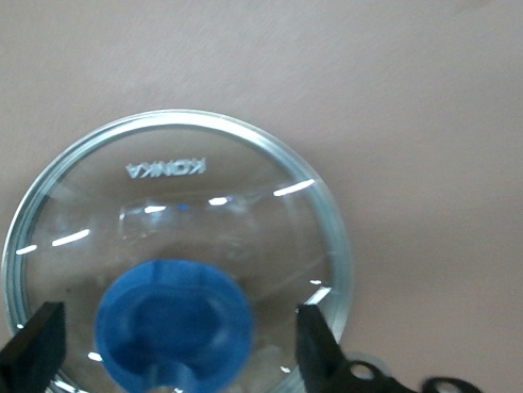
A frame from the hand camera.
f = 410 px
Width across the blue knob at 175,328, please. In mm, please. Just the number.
70
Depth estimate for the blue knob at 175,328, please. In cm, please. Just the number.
17.7
